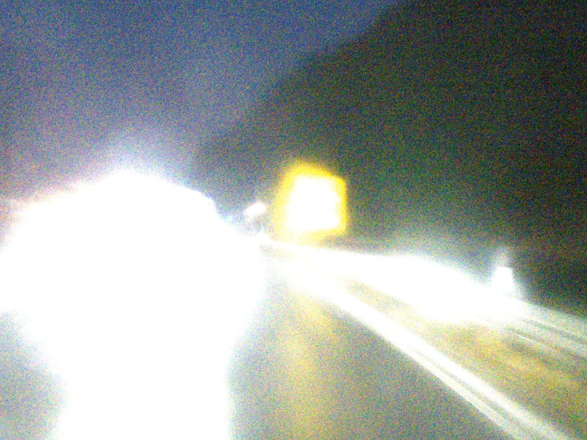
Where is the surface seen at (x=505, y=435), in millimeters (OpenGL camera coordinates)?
(1733, -1679, -6396)

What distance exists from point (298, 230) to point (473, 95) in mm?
22796

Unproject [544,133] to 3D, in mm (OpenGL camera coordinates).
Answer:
(6242, 2056, -19564)

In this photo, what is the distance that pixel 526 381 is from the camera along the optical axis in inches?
290

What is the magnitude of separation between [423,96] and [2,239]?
22.0 meters

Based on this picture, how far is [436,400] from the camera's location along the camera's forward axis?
24.3 feet

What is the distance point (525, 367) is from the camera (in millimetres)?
7647

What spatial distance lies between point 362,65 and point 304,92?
3.55 meters

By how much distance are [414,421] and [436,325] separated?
4567mm

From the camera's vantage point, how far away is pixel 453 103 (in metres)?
25.3

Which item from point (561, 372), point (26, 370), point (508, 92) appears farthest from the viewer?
point (508, 92)

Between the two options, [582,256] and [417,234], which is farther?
[417,234]

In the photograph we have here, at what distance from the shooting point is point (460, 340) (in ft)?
31.9

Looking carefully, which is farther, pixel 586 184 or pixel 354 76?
pixel 354 76

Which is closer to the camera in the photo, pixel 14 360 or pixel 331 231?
pixel 14 360

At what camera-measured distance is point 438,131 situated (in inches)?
1135

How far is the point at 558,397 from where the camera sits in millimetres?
6560

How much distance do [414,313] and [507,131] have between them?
8.96 m

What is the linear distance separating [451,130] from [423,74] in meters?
2.78

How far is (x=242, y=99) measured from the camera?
44459 mm

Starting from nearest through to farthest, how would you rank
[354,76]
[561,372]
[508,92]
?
1. [561,372]
2. [508,92]
3. [354,76]

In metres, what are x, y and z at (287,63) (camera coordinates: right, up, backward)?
(-0.37, 8.42, -44.34)

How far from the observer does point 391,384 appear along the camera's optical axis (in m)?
8.07
